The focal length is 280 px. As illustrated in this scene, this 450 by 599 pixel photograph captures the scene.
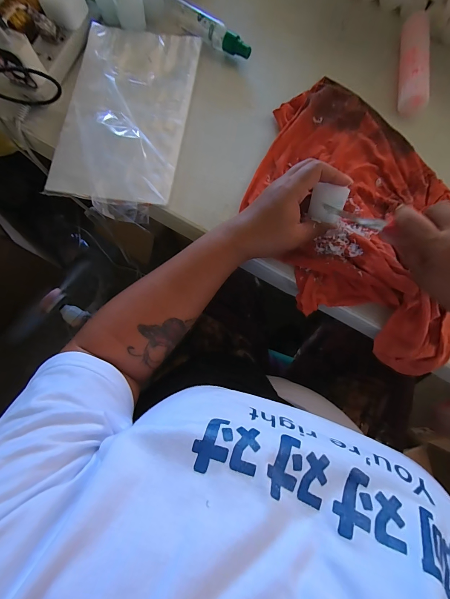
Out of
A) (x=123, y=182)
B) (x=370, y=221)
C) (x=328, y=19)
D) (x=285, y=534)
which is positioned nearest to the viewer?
(x=285, y=534)

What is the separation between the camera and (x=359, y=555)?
0.543 feet

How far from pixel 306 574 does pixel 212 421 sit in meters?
0.10

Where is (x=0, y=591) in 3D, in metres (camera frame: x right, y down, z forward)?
(-0.100, 0.130, 0.126)

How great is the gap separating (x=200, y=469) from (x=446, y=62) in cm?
61.2

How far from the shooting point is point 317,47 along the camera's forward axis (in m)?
0.43

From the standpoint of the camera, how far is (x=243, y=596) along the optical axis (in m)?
0.14

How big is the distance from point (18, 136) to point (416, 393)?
3.895ft

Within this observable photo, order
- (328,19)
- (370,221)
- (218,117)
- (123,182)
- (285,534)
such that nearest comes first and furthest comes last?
(285,534), (370,221), (123,182), (218,117), (328,19)

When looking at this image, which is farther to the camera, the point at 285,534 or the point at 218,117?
the point at 218,117

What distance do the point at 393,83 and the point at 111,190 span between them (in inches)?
16.43

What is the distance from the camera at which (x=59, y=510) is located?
15.5 cm

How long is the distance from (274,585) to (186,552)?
50 millimetres

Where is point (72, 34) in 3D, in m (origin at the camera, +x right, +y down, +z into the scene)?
(-0.210, -0.365, 0.392)

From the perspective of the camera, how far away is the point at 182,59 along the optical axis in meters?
0.40

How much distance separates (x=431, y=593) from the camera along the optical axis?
0.15m

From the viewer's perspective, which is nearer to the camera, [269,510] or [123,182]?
[269,510]

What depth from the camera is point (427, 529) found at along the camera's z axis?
0.582ft

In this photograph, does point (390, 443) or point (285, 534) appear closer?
point (285, 534)

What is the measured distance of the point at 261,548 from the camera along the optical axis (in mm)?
158

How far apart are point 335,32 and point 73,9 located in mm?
376

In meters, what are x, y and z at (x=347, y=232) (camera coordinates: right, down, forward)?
(0.142, -0.077, 0.330)

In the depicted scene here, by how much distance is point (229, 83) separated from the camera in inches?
15.94
